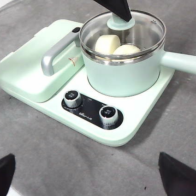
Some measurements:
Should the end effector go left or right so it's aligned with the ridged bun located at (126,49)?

right

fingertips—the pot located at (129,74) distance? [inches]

The fingertips are 10.4 inches from the pot located at (129,74).

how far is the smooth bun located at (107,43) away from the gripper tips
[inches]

Distance is 12.7 inches.

